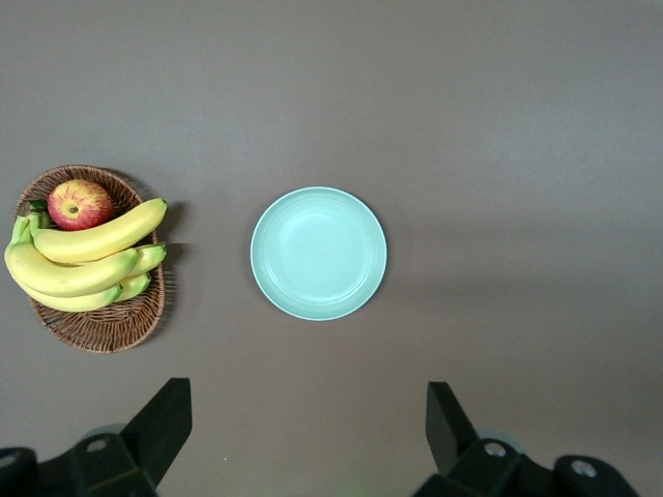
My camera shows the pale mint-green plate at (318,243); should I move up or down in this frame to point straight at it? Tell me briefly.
Looks like up.
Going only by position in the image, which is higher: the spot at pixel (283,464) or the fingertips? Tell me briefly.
In the image, the fingertips appear higher than the spot at pixel (283,464).
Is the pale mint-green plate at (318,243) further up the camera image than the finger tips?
Yes.
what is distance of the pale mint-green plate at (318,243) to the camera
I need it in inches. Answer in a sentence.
That's 23.8 inches.
